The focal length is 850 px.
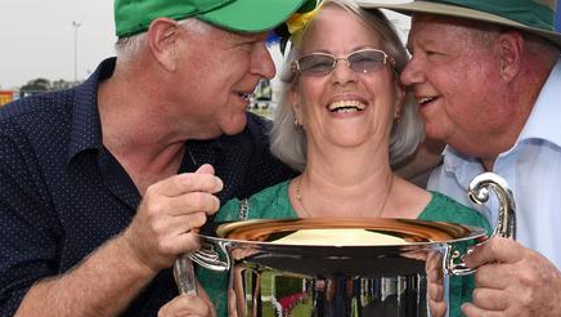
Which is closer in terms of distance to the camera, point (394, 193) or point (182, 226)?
point (182, 226)

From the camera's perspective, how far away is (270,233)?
194 centimetres

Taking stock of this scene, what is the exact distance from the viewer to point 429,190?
286 cm

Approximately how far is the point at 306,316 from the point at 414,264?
241 mm

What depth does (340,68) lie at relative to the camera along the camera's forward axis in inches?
99.4

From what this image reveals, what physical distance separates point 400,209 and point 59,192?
1.00 meters

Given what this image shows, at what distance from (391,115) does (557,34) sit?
0.57 meters

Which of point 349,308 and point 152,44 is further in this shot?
point 152,44

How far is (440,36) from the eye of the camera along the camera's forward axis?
253cm

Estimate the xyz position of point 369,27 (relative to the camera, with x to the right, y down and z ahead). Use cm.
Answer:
(27, -40, 258)

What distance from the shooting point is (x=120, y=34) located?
2.78 metres

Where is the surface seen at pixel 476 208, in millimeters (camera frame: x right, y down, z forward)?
(602, 152, 2580)

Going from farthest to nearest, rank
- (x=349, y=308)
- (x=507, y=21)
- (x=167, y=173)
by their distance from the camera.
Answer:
1. (x=167, y=173)
2. (x=507, y=21)
3. (x=349, y=308)

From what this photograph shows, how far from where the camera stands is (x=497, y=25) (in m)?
2.49

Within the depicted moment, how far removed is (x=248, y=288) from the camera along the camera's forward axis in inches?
68.8

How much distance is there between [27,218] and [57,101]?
45cm

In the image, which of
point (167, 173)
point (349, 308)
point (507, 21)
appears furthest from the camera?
point (167, 173)

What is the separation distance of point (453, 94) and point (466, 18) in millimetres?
228

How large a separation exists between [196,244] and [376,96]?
3.30ft

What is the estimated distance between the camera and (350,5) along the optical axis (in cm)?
260

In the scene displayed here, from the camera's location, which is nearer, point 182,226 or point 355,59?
point 182,226

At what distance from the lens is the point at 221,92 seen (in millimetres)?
2680

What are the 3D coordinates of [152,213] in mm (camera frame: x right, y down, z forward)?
(-267, 114, 1793)
